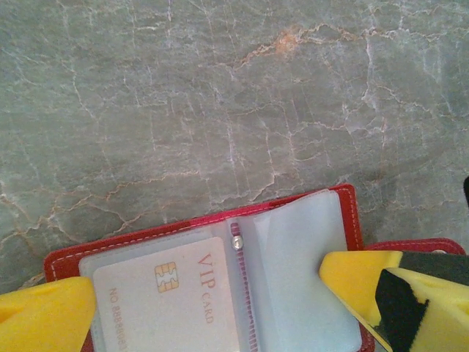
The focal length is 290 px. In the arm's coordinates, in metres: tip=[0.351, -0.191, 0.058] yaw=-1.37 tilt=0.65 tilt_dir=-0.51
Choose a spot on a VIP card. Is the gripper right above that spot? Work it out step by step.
VIP card: at (172, 294)
Spot straight below the gripper: (193, 254)
Gap right in the picture ≈ -0.010 m
Gap up in the picture ≈ -0.017 m
Picture right, in the arm's axes = (cos(yaw), sin(yaw)) = (cos(-1.37), sin(-1.37)) = (0.199, -0.980)
Picture up, in the arm's axes = (-sin(yaw), cos(yaw)) = (0.980, 0.199)
Move = gap right × picture right + gap up × picture up = -0.010 × (0.199, -0.980) + (-0.017) × (0.980, 0.199) = (-0.019, 0.006) m
Goal = tip + move = (0.351, -0.191) + (-0.019, 0.006) = (0.332, -0.185) m
Length of the move = √((-0.019)² + 0.006²) = 0.01992 m
Lined up (within 0.02 m)? 0.01992 < 0.02, so yes
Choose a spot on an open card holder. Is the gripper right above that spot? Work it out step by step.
Open card holder: at (133, 239)
Spot straight below the gripper: (193, 254)
Gap right in the picture ≈ -0.027 m
Gap up in the picture ≈ 0.009 m
Picture right, in the arm's axes = (cos(yaw), sin(yaw)) = (cos(-1.37), sin(-1.37)) = (0.199, -0.980)
Picture up, in the arm's axes = (-sin(yaw), cos(yaw)) = (0.980, 0.199)
Move = gap right × picture right + gap up × picture up = -0.027 × (0.199, -0.980) + 0.009 × (0.980, 0.199) = (0.003, 0.028) m
Goal = tip + move = (0.351, -0.191) + (0.003, 0.028) = (0.354, -0.163) m
Length of the move = √(0.003² + 0.028²) = 0.028 m
Lined up (within 0.02 m)? 0.028 ≥ 0.02, so no
